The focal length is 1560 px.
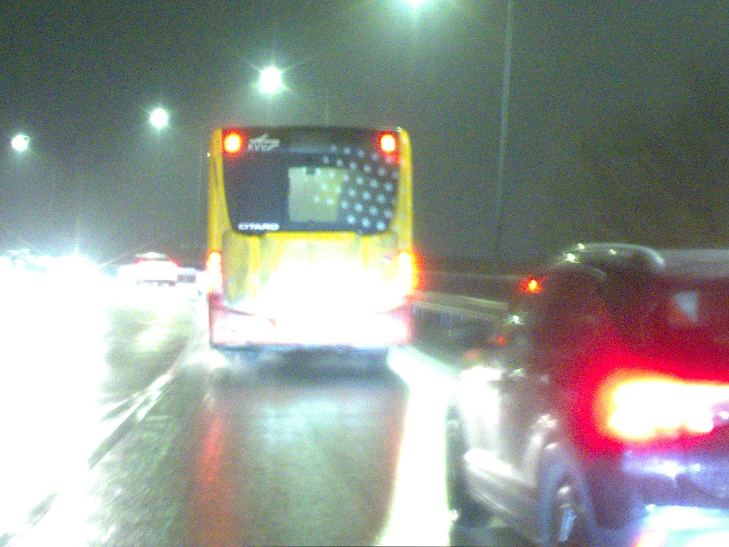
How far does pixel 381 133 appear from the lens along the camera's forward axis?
1853cm

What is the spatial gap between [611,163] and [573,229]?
158 inches

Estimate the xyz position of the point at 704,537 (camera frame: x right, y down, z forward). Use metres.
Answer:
(1.12, 0.86, 5.12)

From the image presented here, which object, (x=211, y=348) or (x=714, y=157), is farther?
(x=714, y=157)

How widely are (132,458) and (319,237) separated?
273 inches

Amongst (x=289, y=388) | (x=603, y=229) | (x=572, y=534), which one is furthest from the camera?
(x=603, y=229)

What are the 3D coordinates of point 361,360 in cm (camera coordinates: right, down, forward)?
(-4, 102, 1849)

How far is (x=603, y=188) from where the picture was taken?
4061cm

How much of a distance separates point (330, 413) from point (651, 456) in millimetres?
13348

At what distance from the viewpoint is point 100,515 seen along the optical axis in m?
9.33

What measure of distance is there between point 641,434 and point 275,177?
13504 mm

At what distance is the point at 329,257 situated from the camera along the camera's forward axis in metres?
18.5

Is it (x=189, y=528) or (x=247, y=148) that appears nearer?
(x=189, y=528)

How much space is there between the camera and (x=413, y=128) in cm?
1860

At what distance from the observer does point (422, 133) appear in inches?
734

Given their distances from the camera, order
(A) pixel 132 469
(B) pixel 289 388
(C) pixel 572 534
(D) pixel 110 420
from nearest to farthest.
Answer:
(C) pixel 572 534 → (A) pixel 132 469 → (D) pixel 110 420 → (B) pixel 289 388

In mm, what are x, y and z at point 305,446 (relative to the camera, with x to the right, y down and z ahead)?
(-701, 2036, 18480)

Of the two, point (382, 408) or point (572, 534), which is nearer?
point (572, 534)

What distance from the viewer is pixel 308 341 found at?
18.5 metres

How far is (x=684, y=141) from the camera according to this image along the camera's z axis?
3714cm

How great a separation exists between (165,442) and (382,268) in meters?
6.06

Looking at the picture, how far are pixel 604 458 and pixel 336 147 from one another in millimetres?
13451

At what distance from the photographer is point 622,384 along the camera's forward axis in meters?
5.64
